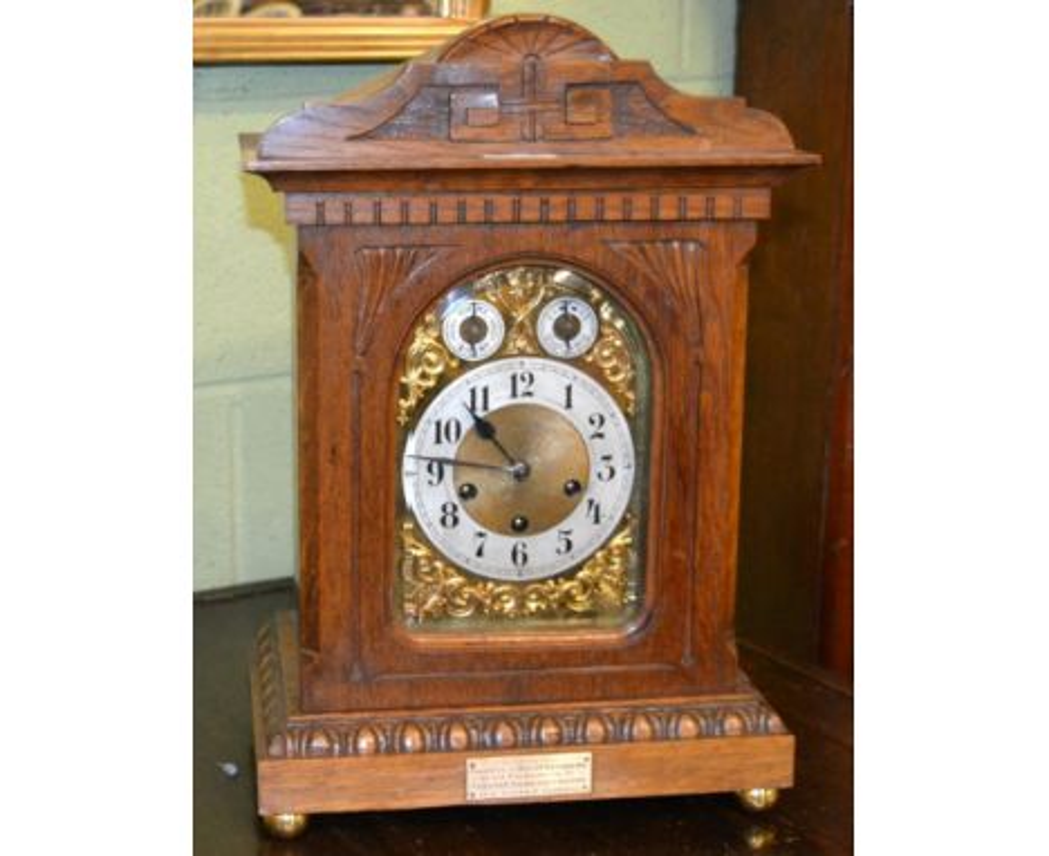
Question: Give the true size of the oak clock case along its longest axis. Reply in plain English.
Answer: At its longest, the oak clock case measures roughly 0.45 m.

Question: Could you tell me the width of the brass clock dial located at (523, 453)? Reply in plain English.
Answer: Width-wise, the brass clock dial located at (523, 453) comes in at 0.14 m.

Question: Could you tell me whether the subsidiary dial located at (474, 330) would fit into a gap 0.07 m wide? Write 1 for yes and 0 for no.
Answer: 1

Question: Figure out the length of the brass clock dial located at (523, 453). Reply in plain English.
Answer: The actual length of the brass clock dial located at (523, 453) is close to 0.20 m.

